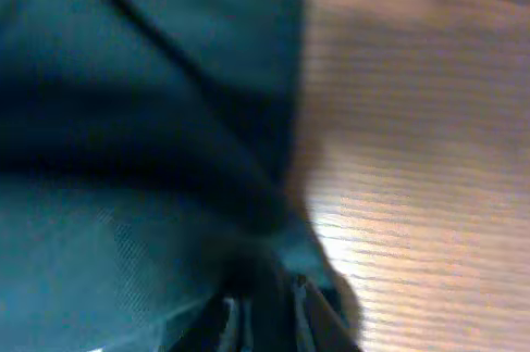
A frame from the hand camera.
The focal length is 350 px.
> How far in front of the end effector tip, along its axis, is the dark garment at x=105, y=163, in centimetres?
5.5 cm
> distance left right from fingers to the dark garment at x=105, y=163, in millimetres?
64 mm left
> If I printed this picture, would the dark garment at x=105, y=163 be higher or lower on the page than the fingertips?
higher
